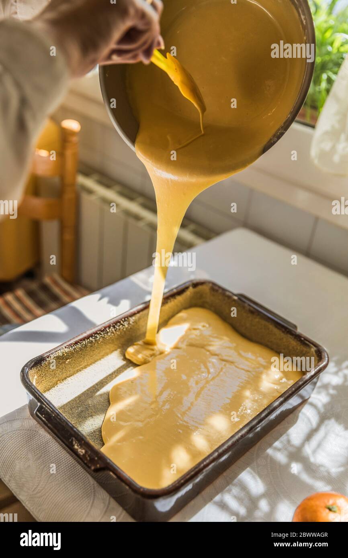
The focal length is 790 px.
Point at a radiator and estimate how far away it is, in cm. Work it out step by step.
Position in the image: (113, 233)
Edge pixels: (41, 236), (212, 233)
Span in pixels = sqrt((212 - 41)^2 + (236 - 233)^2) = 171 px
Physical span ≈ 47.5 cm
Distance = focal length * physical span / span in pixels = 790 * 47.5 / 171 = 219.4 cm
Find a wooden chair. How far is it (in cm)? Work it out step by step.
Position in the image: (67, 194)
Edge pixels: (61, 122), (66, 280)
Span in pixels = sqrt((66 - 61)^2 + (280 - 122)^2) = 158 px
Physical span ≈ 40.8 cm
Distance = focal length * physical span / span in pixels = 790 * 40.8 / 158 = 204.0 cm
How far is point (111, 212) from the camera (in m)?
2.109
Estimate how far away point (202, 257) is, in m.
1.702
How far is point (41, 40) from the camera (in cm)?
87.6
